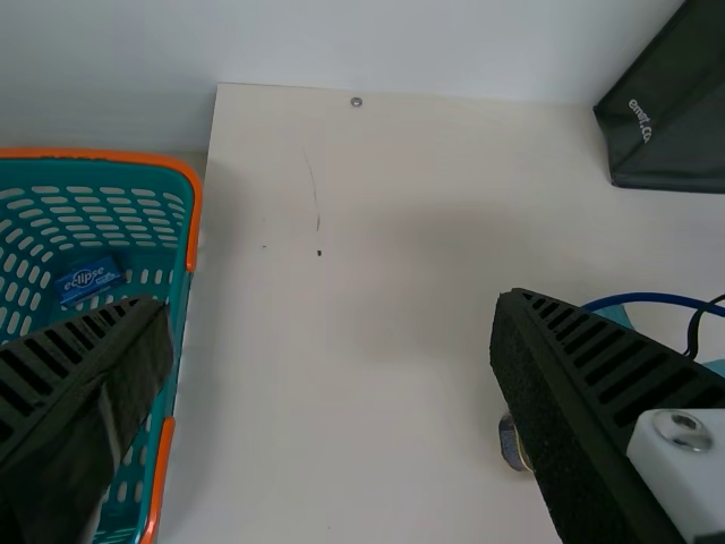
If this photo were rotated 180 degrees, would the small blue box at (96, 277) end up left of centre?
No
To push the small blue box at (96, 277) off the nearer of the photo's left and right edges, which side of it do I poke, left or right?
Right
